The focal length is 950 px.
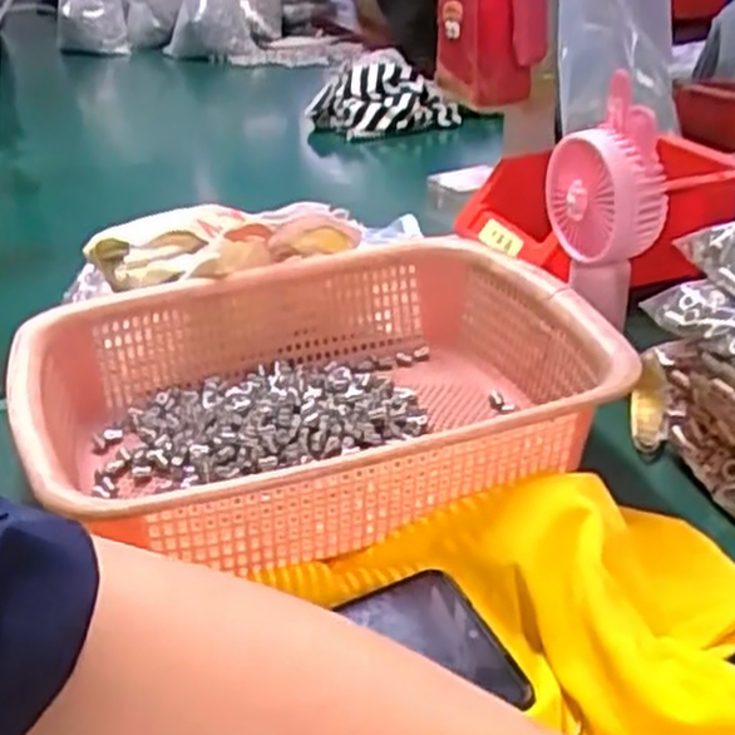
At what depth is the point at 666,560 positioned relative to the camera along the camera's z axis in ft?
1.440

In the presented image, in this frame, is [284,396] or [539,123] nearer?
[284,396]

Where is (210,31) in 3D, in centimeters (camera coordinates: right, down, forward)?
(-25.3, -53.7, 152.9)

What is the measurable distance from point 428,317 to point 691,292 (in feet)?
0.603

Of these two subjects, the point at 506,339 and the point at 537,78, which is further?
the point at 537,78

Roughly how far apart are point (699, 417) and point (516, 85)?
0.316 metres

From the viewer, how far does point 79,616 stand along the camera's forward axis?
0.233 metres

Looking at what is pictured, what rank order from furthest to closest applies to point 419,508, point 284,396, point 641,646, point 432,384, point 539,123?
1. point 539,123
2. point 432,384
3. point 284,396
4. point 419,508
5. point 641,646

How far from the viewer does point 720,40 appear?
3.377 ft

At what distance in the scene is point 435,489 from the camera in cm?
43.3

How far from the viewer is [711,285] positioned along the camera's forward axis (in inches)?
18.78

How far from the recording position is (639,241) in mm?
549

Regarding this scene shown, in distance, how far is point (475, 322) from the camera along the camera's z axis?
58.9 cm

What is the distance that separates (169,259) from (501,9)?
30.4 cm

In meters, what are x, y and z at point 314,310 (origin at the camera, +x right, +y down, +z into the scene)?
(-0.034, -0.036, 0.594)

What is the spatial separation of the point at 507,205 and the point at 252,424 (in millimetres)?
347

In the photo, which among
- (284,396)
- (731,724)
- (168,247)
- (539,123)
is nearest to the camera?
(731,724)

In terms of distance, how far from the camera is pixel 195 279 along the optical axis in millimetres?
561

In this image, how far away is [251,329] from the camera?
1.922 ft

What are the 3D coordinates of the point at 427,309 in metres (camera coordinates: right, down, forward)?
(0.038, -0.037, 0.613)

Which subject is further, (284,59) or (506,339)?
(284,59)

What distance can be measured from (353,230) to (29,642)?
0.429 m

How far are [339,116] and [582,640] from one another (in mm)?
882
